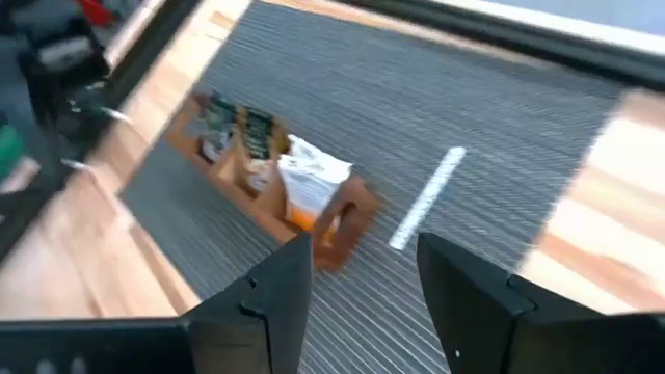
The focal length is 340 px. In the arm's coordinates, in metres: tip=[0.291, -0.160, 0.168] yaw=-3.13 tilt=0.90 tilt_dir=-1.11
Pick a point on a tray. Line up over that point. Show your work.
Tray: at (277, 182)
Going straight down, the gripper lands at: (462, 298)
Gap right in the picture ≈ -0.140 m
Gap up in the picture ≈ 0.103 m
Picture right, in the arm's axes = (cos(yaw), sin(yaw)) = (cos(-3.13), sin(-3.13)) = (-1.000, -0.012)
Picture up, in the arm's axes = (-sin(yaw), cos(yaw)) = (0.012, -1.000)
Move = gap right × picture right + gap up × picture up = -0.140 × (-1.000, -0.012) + 0.103 × (0.012, -1.000) = (0.141, -0.101) m
Goal = tip + move = (0.291, -0.160) + (0.141, -0.101) = (0.432, -0.261) m
Distance to move = √(0.141² + (-0.101)²) = 0.173 m
Lined up before the move (within 0.02 m)? 0.173 ≥ 0.02, so no
